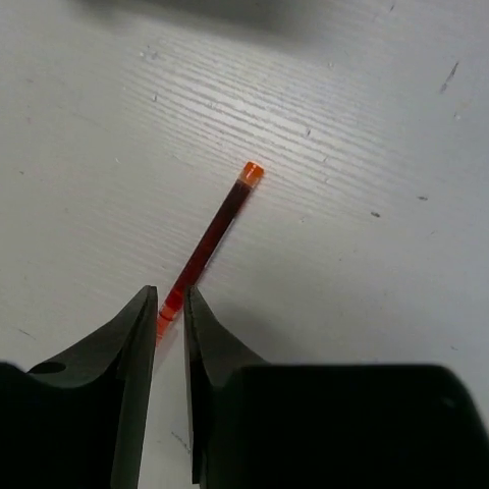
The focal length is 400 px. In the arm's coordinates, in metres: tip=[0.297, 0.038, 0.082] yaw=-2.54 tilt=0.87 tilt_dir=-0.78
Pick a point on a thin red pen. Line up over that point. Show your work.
Thin red pen: pixel (251, 175)
Spot straight below the gripper: (201, 278)
Offset right in the picture: about 0.025 m
Offset up in the picture: about 0.053 m
Picture right, in the arm's axes = (cos(yaw), sin(yaw)) = (cos(-2.54), sin(-2.54)) = (-0.824, -0.566)
Picture up, in the arm's axes = (-sin(yaw), cos(yaw)) = (0.566, -0.824)
Move = offset right * picture right + offset up * picture up = 0.025 * (-0.824, -0.566) + 0.053 * (0.566, -0.824) = (0.009, -0.058) m
Goal = tip + move = (0.297, 0.038) + (0.009, -0.058) = (0.306, -0.020) m
Length of the move = sqrt(0.009^2 + (-0.058)^2) = 0.059 m
Lined up before the move (within 0.02 m)? 0.059 >= 0.02, so no
